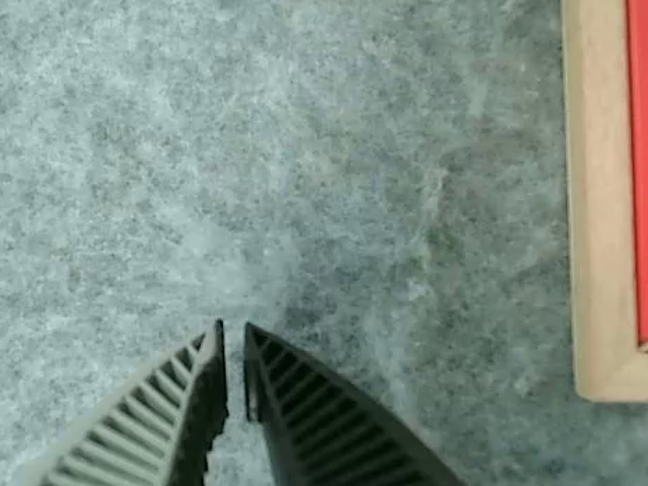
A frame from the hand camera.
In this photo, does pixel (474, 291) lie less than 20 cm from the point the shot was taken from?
Yes.

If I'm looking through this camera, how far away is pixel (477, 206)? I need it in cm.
14.6 cm.

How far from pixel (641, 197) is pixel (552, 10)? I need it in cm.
4.8 cm.

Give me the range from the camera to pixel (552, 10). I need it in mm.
149 mm.

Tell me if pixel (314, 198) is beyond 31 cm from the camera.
No.

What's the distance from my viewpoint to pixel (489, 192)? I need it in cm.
14.6 cm.

